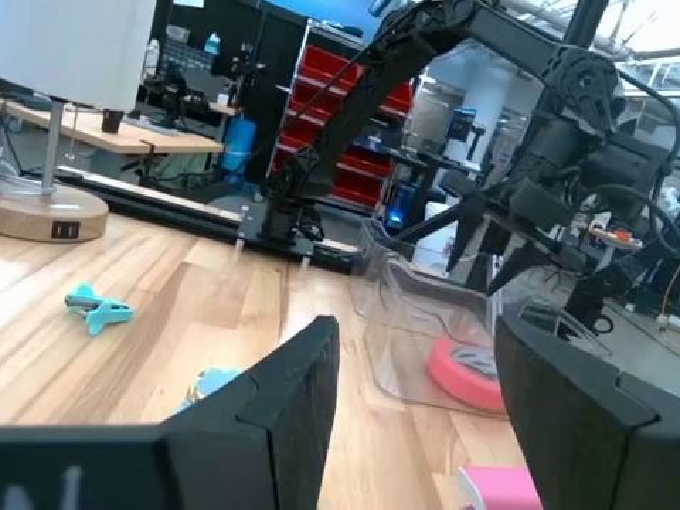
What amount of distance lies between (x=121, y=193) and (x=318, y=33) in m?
3.808

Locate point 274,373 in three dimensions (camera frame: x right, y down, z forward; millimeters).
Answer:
(-10, 19, 75)

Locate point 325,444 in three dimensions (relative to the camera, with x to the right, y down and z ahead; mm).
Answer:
(-3, 37, 91)

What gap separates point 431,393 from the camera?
1.626ft

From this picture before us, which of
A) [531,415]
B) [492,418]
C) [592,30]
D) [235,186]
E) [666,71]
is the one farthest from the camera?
[666,71]

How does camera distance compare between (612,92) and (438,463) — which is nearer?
(438,463)

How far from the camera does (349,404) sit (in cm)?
43.4

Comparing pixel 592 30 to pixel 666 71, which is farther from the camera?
pixel 666 71

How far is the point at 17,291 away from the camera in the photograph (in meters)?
0.456

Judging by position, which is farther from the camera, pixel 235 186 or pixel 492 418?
pixel 235 186

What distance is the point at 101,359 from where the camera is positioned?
397mm

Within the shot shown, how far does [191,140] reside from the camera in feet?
7.350

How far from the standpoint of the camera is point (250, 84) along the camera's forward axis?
13.880 ft

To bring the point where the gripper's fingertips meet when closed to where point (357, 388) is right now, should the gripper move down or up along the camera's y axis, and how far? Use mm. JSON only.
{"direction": "down", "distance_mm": 116}

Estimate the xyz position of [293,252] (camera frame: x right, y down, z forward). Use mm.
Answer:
(-73, -3, 757)

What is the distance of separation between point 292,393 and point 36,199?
65.1cm

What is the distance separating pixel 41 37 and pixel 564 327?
72.6 cm

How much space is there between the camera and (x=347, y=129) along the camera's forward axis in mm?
679

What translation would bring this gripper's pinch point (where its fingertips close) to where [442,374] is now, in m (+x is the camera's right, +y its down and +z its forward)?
(0.096, 0.114, 0.396)

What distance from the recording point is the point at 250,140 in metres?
3.755

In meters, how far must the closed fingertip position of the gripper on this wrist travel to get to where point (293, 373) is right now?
0.043

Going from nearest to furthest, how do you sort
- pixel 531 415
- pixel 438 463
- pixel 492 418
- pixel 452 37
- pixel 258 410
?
pixel 258 410, pixel 531 415, pixel 438 463, pixel 492 418, pixel 452 37

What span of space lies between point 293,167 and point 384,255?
214 mm

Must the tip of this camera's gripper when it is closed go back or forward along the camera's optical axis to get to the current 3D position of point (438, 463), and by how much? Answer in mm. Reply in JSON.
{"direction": "forward", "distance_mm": 282}

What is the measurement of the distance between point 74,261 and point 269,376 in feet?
1.805

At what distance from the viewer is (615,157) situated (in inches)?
17.33

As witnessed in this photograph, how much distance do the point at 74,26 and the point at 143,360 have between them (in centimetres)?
35.6
